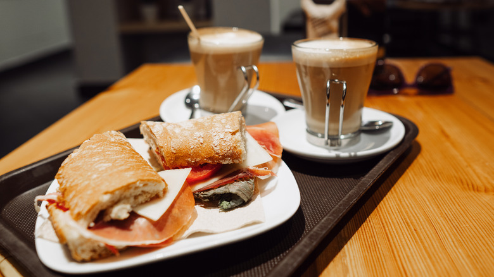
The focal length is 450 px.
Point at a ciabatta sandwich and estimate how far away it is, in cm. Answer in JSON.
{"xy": [113, 200], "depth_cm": 32.7}
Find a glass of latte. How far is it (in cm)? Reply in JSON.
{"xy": [334, 86], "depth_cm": 47.5}
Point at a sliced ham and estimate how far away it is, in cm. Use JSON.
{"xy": [139, 226], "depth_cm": 32.8}
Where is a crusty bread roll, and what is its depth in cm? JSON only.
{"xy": [106, 179], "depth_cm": 33.3}
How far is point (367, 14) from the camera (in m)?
0.723
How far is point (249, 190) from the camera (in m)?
0.372
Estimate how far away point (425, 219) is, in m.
0.377
